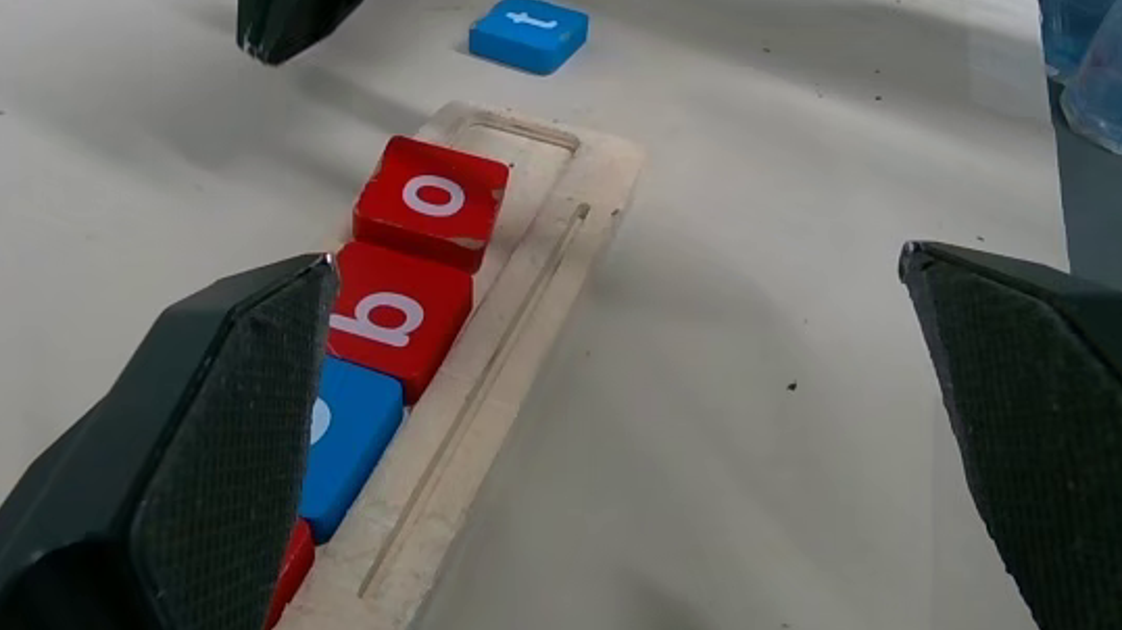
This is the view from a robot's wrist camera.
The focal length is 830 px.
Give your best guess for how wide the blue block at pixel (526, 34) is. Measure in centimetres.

My estimate is 3.3 cm.

